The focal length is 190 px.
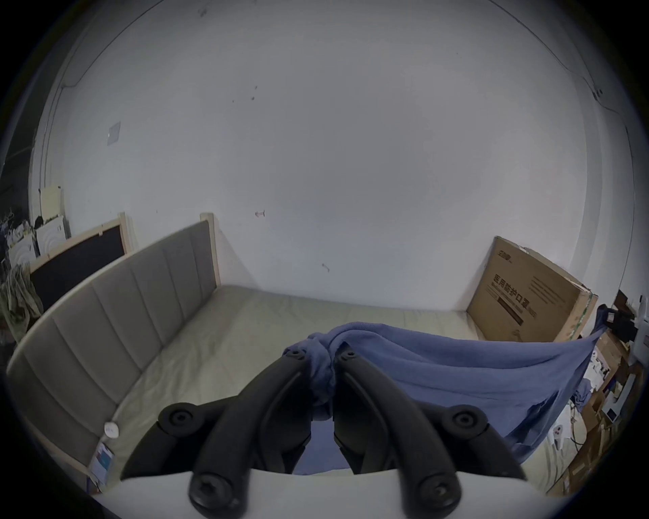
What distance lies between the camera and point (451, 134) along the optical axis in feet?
2.04

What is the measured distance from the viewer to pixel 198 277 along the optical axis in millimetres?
761

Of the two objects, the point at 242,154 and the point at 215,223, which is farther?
the point at 215,223

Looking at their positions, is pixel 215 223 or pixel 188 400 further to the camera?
pixel 215 223

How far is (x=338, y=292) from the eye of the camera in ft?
3.19

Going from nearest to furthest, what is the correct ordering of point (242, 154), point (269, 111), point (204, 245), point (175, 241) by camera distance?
point (175, 241), point (269, 111), point (242, 154), point (204, 245)

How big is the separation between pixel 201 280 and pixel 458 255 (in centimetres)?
128.7

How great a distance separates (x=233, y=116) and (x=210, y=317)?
36.24 inches

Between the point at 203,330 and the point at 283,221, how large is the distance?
589 mm

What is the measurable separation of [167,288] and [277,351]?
1.569ft

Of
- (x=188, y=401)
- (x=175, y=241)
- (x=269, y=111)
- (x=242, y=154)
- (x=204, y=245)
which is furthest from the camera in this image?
(x=204, y=245)

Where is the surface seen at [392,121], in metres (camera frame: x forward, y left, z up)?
(0.638, -0.286, 0.586)

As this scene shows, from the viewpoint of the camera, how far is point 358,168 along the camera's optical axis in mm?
738

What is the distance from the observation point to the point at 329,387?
0.285ft

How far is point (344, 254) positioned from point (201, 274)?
688mm

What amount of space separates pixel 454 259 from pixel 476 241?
0.528 ft

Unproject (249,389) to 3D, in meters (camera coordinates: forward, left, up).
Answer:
(0.061, 0.029, -0.050)

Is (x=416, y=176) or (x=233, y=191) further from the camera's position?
(x=233, y=191)

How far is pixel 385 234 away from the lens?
0.84m

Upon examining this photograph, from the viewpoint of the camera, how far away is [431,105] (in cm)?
57.8

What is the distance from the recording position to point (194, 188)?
799mm

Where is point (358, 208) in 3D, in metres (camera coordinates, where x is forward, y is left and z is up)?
(0.806, -0.144, 0.224)

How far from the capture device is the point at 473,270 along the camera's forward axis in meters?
0.88
